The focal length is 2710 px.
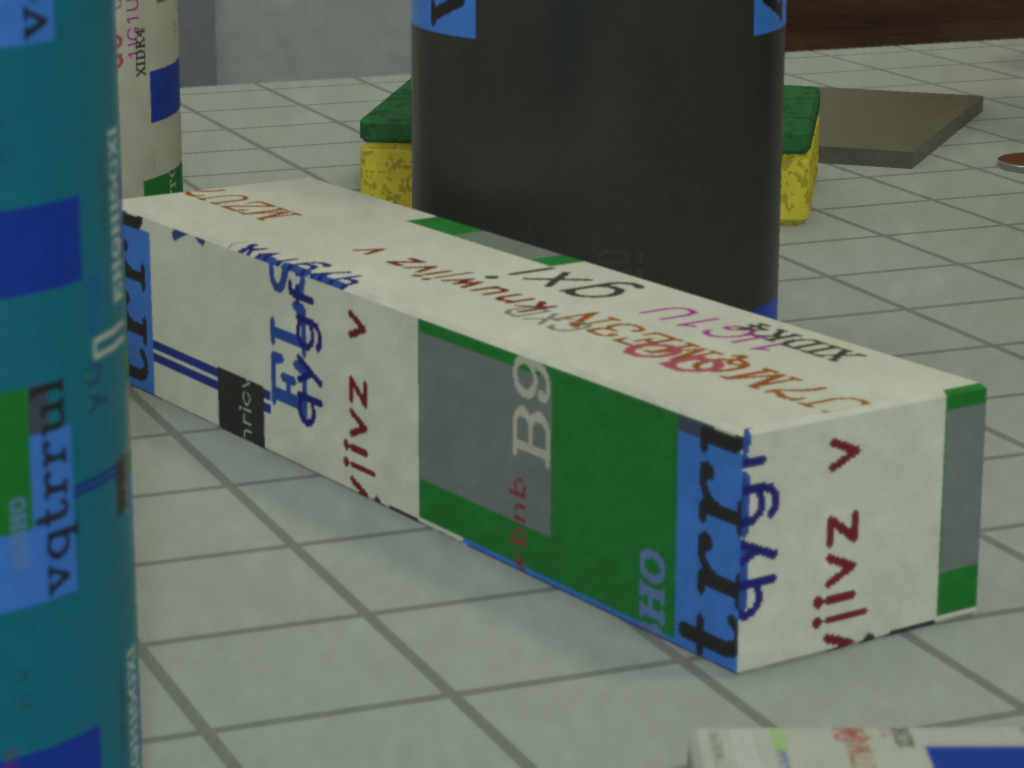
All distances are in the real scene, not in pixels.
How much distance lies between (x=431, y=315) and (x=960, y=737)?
0.163 m

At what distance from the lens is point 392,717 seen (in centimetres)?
36.2

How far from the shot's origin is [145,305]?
514mm

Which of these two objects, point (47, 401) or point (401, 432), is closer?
point (47, 401)

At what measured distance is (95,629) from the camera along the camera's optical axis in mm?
291

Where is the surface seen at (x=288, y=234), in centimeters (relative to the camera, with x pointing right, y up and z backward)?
(-4.0, 2.7, -49.1)

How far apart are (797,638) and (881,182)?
0.367 metres

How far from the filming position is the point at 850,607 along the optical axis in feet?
1.264

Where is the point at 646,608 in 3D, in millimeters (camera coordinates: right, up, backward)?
(19, -32, -391)

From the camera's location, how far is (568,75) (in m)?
0.503

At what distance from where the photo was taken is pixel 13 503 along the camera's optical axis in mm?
278

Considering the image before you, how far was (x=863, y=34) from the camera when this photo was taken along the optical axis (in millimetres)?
1939

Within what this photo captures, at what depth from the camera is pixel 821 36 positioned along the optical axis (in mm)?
1943

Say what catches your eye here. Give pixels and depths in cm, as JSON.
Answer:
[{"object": "box", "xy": [569, 416], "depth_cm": 40.1}]

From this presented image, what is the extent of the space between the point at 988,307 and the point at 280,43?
3112 millimetres

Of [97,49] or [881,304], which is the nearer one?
[97,49]

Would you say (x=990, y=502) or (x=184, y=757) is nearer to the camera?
(x=184, y=757)
